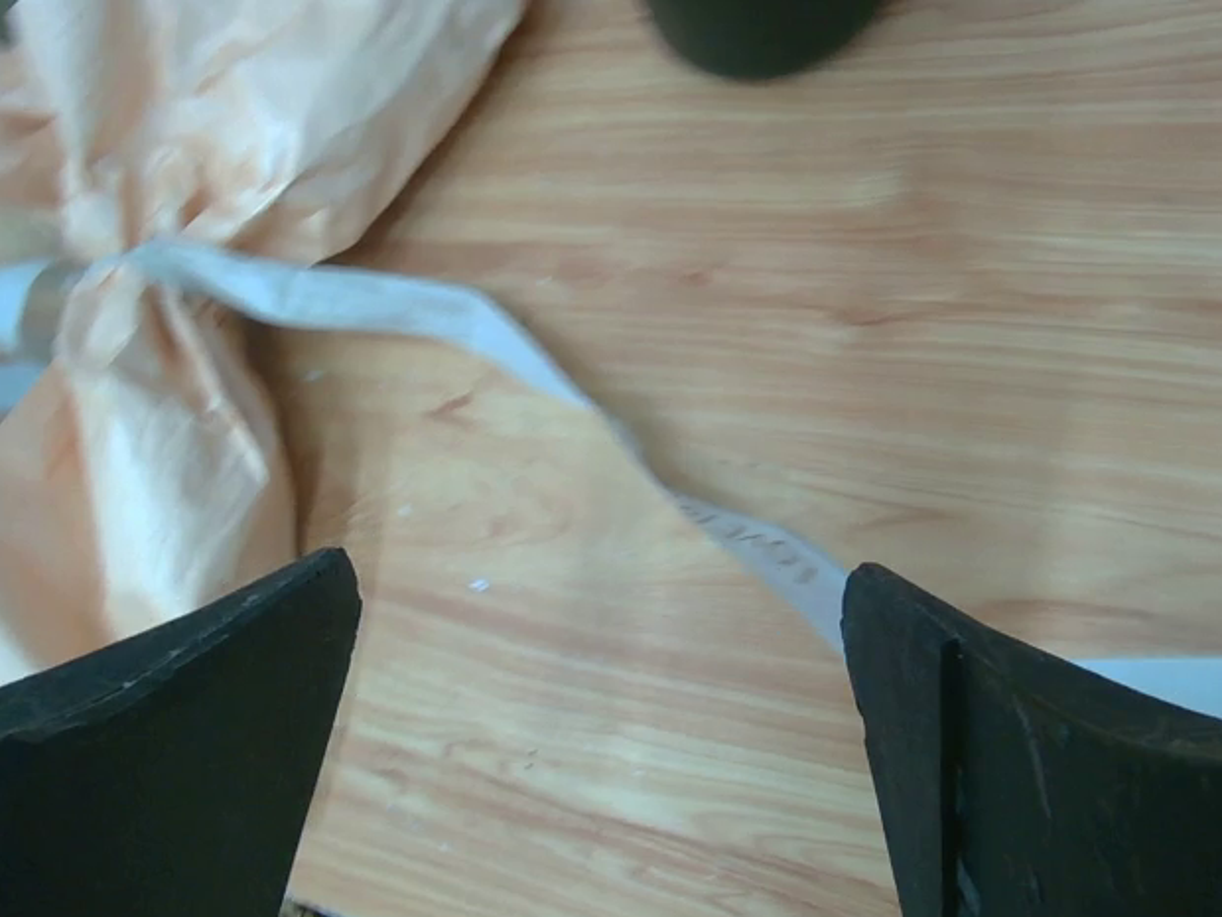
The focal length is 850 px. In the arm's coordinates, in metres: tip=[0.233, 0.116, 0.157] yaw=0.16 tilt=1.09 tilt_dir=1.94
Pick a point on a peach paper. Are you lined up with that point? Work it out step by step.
Peach paper: pixel (229, 123)
Where the gripper would land if lowered straight down: (773, 591)
Error right in the image ~ -0.189 m
Error up in the image ~ 0.177 m
Image right, in the arm's axes = (cos(yaw), sin(yaw)) = (cos(0.16), sin(0.16)) = (0.987, 0.159)
Image up, in the arm's axes = (-sin(yaw), cos(yaw)) = (-0.159, 0.987)
Move = error right * image right + error up * image up = -0.189 * (0.987, 0.159) + 0.177 * (-0.159, 0.987) = (-0.215, 0.145) m
Target = tip + move = (0.233, 0.116) + (-0.215, 0.145) = (0.018, 0.261) m
Length of the move = sqrt((-0.215)**2 + 0.145**2) = 0.259 m
Lined up (within 0.02 m)? 0.259 >= 0.02, so no
